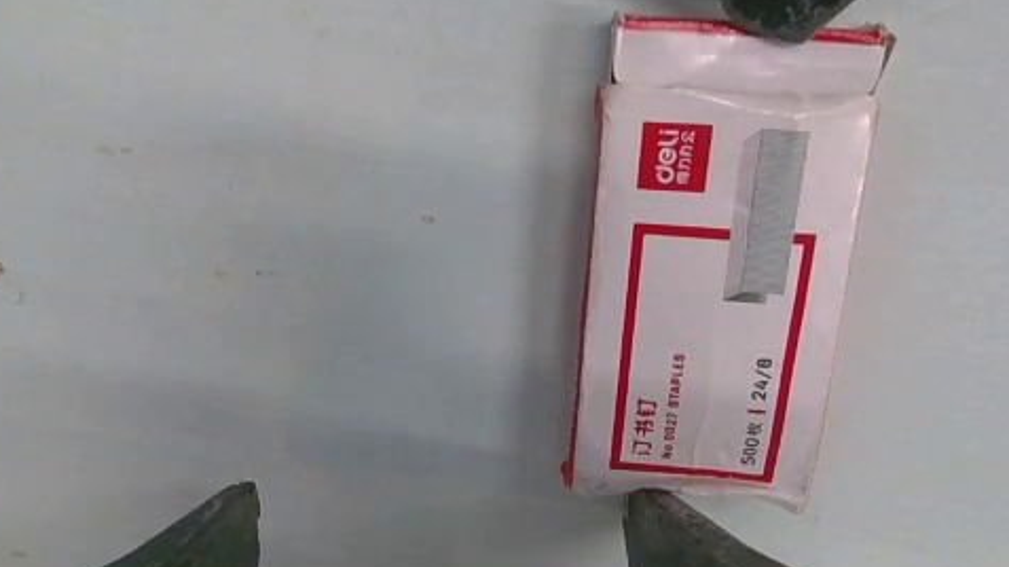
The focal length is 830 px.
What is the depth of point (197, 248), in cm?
15.1
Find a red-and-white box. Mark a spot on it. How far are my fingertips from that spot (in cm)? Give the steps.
Where the fingertips would meet: at (438, 431), depth ≈ 14.9 cm
Red-and-white box: at (735, 134), depth ≈ 11.6 cm
Forward = object depth - fingertip depth = 11.6 - 14.9 = -3.3 cm
Right of the fingertips ≈ 4.2 cm
Down from the fingertips ≈ -4.6 cm
Straight-line distance = sqrt(forward^2 + right^2 + down^2) = sqrt((-3.3)^2 + 4.2^2 + (-4.6)^2) = 7.0 cm
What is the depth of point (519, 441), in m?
0.15
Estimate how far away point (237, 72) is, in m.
0.14
